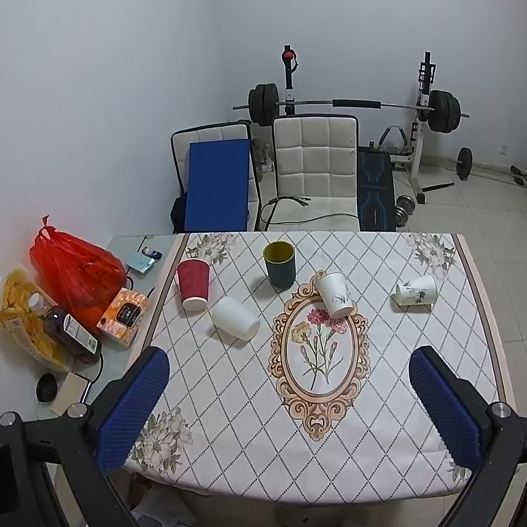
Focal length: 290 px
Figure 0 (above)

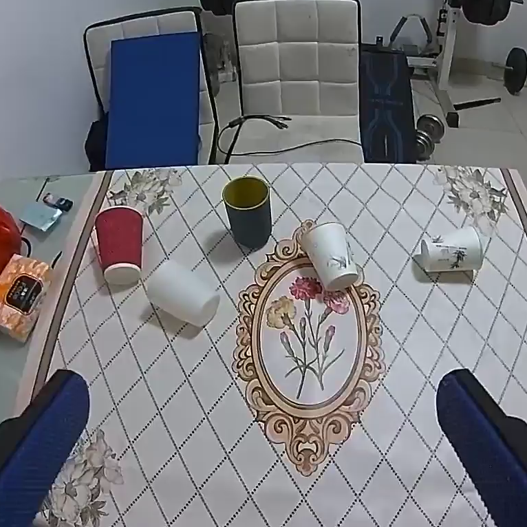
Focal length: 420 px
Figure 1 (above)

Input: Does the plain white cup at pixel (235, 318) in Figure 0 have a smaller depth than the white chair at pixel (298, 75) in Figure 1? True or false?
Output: True.
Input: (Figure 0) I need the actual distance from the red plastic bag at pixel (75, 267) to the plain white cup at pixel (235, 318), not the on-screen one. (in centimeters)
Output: 46.5 cm.
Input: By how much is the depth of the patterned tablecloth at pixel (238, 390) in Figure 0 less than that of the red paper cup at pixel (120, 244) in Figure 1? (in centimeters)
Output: 10.2 cm.
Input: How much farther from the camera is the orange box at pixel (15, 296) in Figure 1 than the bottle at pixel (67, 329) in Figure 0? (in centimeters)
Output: 11.6 cm.
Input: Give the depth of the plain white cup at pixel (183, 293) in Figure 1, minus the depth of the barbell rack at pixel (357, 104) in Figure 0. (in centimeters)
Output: -122.3 cm.
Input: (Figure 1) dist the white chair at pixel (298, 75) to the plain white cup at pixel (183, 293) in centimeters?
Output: 101.9 cm.
